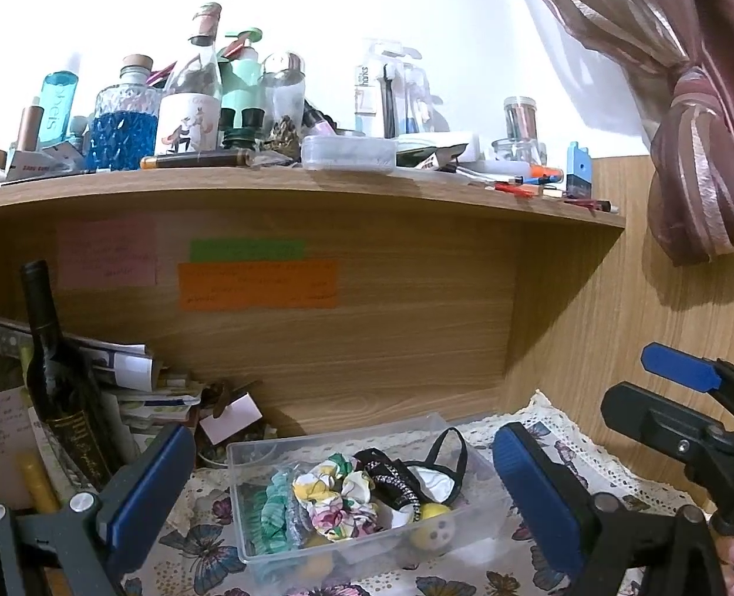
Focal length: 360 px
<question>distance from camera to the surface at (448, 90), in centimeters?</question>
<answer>51.0</answer>
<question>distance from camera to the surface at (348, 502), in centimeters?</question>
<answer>26.5</answer>
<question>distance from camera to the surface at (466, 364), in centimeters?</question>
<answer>58.5</answer>
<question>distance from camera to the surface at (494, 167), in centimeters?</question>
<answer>34.3</answer>
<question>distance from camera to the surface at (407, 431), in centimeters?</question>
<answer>42.1</answer>
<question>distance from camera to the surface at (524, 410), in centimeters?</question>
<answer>52.5</answer>
